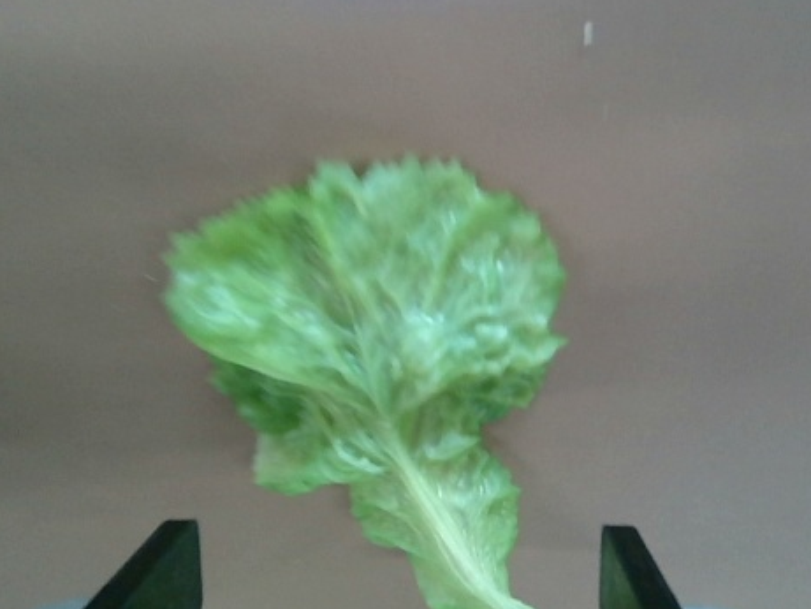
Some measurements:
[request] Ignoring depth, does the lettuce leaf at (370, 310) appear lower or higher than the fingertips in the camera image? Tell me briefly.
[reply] The lettuce leaf at (370, 310) is higher in the camera image.
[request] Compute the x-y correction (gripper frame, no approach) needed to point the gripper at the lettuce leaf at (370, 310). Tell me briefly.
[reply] Shift 0.012 meters to the left and 0.050 meters up.
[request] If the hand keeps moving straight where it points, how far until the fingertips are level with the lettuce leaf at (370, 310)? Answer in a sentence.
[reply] The gripper's remaining advance to be level with the lettuce leaf at (370, 310) is 0.040 meters.
